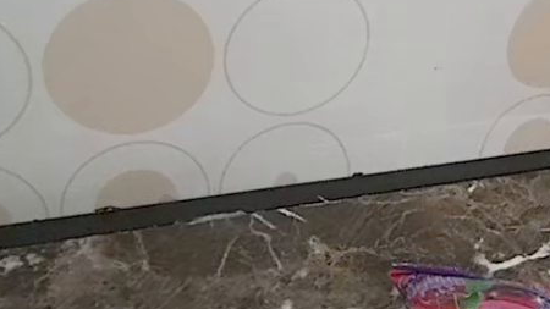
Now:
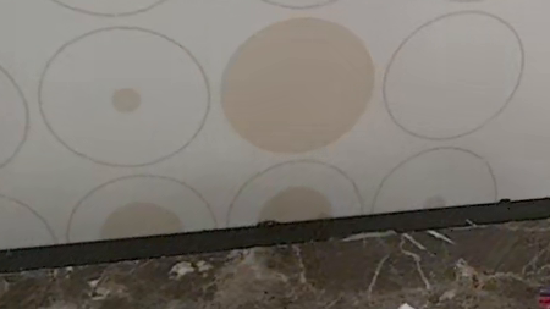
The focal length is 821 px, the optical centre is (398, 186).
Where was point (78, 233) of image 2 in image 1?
out of view
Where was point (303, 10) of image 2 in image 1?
out of view
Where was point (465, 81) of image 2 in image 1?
[309, 54]
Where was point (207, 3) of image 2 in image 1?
out of view
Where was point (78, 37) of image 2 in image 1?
out of view
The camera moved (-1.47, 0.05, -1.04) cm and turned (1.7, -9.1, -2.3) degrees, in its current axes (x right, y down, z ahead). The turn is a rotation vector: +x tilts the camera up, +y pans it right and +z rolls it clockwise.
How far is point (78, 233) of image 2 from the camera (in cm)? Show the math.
Same point in image 1: out of view, so can't triangulate
Depth by eye: about 58.7 cm
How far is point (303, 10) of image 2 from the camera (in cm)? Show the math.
Same point in image 1: out of view, so can't triangulate
Depth by eye: about 51.4 cm
